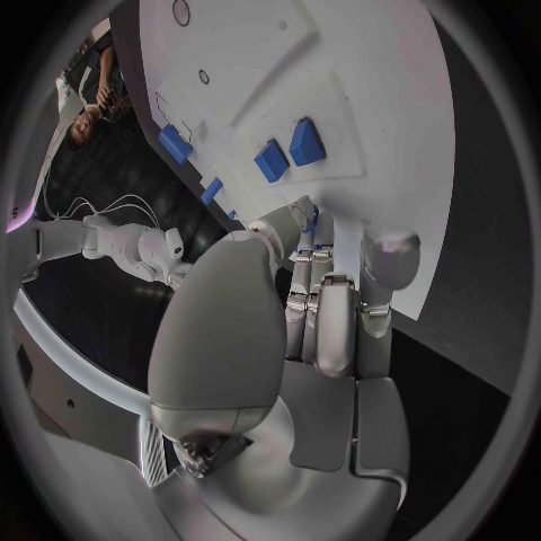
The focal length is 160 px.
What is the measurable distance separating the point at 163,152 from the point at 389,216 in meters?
0.638

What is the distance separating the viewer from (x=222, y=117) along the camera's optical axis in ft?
0.357

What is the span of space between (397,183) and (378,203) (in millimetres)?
22

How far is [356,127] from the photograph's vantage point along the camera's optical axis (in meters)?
0.061

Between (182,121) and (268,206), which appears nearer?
(182,121)

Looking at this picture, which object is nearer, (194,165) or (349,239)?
(349,239)

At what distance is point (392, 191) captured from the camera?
0.236 feet

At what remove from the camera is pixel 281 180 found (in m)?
0.135

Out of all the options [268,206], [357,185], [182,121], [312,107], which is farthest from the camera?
[268,206]

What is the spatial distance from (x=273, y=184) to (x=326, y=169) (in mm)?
71

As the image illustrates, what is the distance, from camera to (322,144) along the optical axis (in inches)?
3.10

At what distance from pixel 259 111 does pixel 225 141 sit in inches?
3.09

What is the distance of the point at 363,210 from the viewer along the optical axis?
0.102 meters

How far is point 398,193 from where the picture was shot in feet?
0.228

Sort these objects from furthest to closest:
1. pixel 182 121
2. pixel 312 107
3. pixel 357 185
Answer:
pixel 182 121 > pixel 357 185 > pixel 312 107

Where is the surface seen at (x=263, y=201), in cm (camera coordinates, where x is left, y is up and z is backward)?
(1.4, 7.9, -20.8)

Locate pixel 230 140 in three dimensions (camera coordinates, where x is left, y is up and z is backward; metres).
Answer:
(0.048, 0.118, -0.145)

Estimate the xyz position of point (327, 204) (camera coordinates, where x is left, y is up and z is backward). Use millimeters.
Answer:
(-49, 48, -128)

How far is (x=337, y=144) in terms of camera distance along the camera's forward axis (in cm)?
7.3

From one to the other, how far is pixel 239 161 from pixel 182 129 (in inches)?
3.41

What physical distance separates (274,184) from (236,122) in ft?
0.207

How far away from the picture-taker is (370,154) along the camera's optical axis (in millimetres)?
67

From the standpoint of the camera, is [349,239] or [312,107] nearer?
[312,107]
